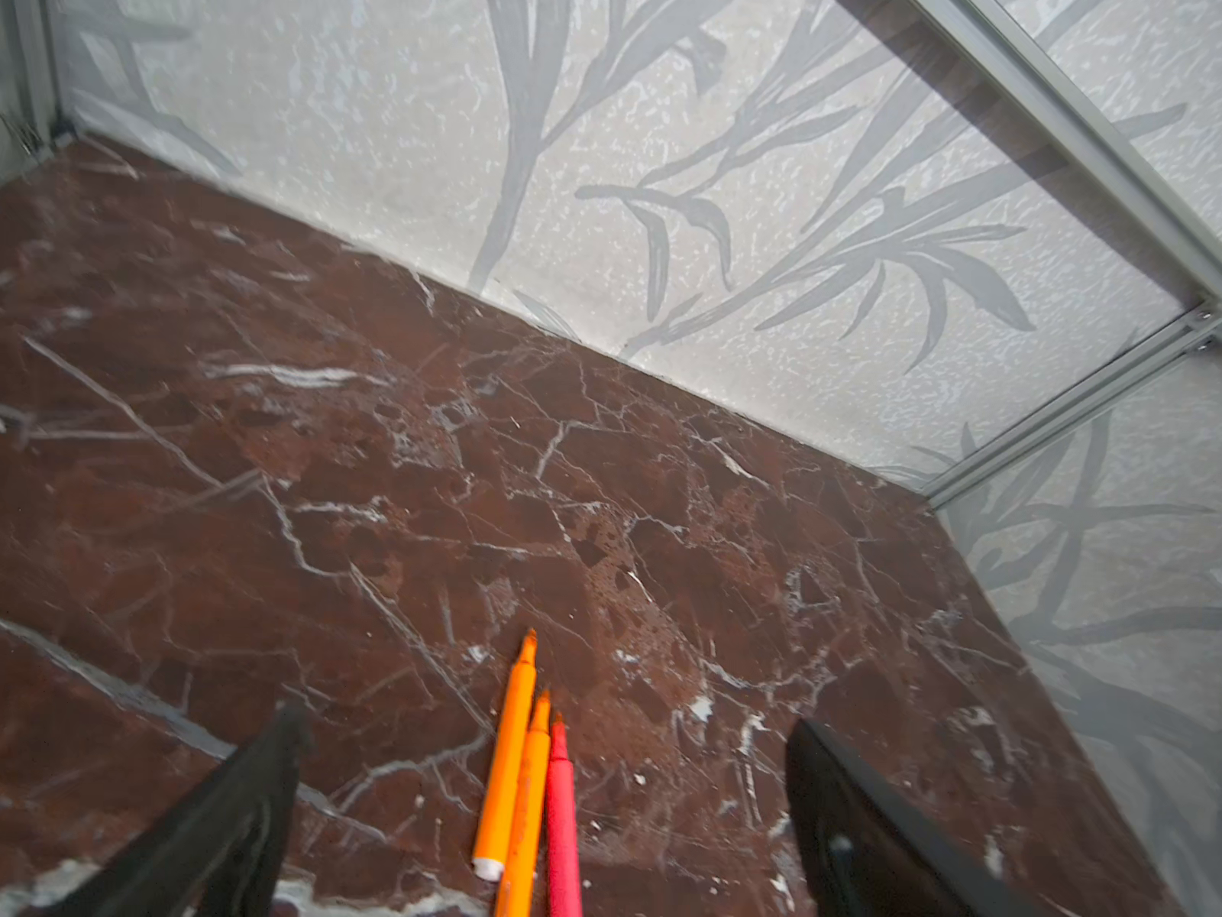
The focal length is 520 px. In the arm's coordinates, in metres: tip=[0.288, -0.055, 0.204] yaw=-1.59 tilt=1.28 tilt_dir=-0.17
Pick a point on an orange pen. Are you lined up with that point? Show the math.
Orange pen: at (490, 851)
Spot straight below the gripper: (325, 894)
Offset right in the picture ≈ 0.069 m
Offset up in the picture ≈ 0.016 m
Picture right, in the arm's axes = (cos(yaw), sin(yaw)) = (cos(-1.59), sin(-1.59)) = (-0.019, -1.000)
Picture up, in the arm's axes = (-sin(yaw), cos(yaw)) = (1.000, -0.019)
Move = offset right · picture right + offset up · picture up = 0.069 · (-0.019, -1.000) + 0.016 · (1.000, -0.019) = (0.015, -0.069) m
Goal = tip + move = (0.288, -0.055) + (0.015, -0.069) = (0.303, -0.124) m
Distance to move = √(0.015² + (-0.069)²) = 0.071 m
Lined up (within 0.02 m)? 0.071 ≥ 0.02, so no
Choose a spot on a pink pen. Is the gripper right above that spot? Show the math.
Pink pen: at (561, 772)
Spot straight below the gripper: (325, 894)
Offset right in the picture ≈ 0.109 m
Offset up in the picture ≈ 0.052 m
Picture right, in the arm's axes = (cos(yaw), sin(yaw)) = (cos(-1.59), sin(-1.59)) = (-0.019, -1.000)
Picture up, in the arm's axes = (-sin(yaw), cos(yaw)) = (1.000, -0.019)
Move = offset right · picture right + offset up · picture up = 0.109 · (-0.019, -1.000) + 0.052 · (1.000, -0.019) = (0.050, -0.110) m
Goal = tip + move = (0.288, -0.055) + (0.050, -0.110) = (0.338, -0.165) m
Distance to move = √(0.050² + (-0.110)²) = 0.121 m
Lined up (within 0.02 m)? 0.121 ≥ 0.02, so no
